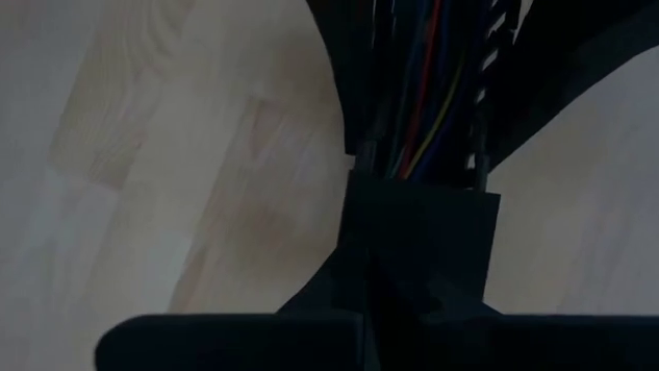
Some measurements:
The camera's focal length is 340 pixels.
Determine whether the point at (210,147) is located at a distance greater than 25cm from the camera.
No.
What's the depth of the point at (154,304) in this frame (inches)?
6.7in.
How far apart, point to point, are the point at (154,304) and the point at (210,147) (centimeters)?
8.4cm.
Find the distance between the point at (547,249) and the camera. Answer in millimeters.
162mm.
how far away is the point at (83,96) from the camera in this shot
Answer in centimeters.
17.1cm.
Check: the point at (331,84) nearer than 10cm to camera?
No.
